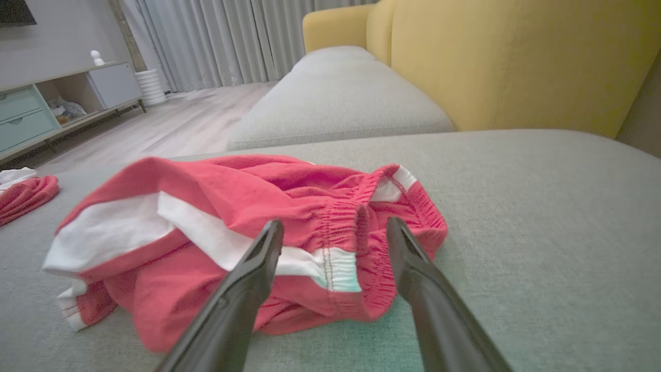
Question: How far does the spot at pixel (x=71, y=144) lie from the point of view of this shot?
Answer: 202 cm.

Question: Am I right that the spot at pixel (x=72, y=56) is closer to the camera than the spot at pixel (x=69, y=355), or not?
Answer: No.

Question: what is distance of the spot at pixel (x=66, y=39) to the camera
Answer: 212 cm.

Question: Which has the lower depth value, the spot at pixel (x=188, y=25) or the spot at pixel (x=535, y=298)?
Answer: The spot at pixel (x=535, y=298).

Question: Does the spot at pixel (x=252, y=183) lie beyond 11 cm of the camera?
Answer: Yes.

